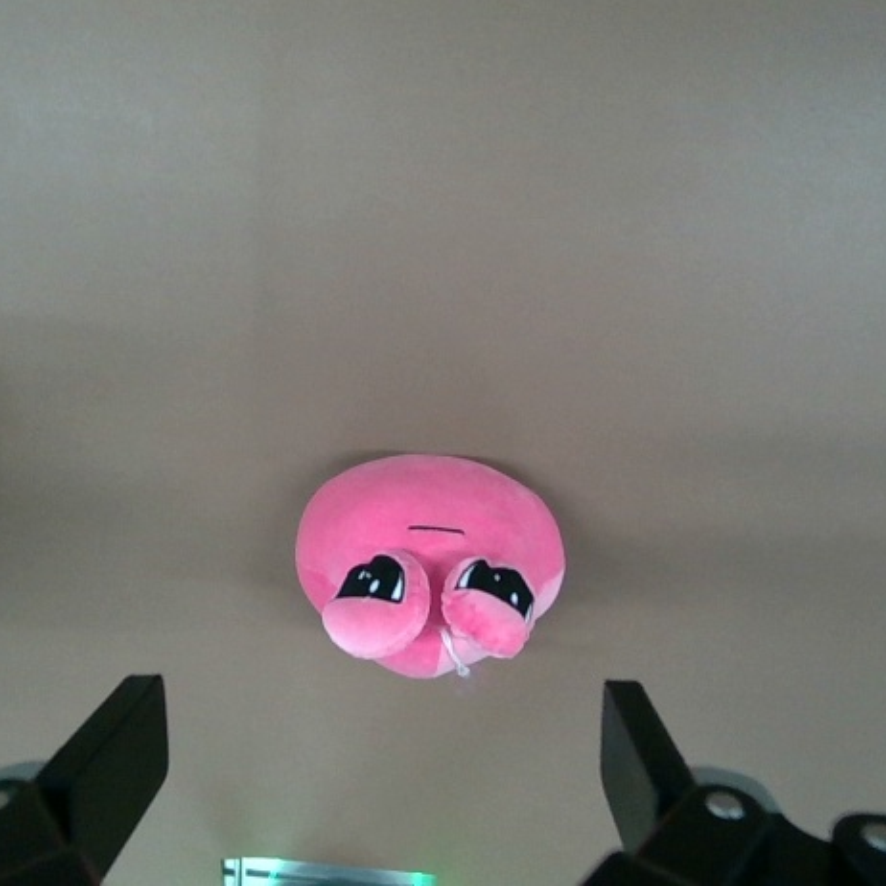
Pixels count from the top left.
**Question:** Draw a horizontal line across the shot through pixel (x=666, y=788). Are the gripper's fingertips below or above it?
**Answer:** Above.

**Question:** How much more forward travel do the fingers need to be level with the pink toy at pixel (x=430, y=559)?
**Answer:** 10.6 inches.

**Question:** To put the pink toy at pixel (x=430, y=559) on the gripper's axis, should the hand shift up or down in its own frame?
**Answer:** Down.

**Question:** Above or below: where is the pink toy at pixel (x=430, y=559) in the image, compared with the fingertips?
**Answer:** Above.

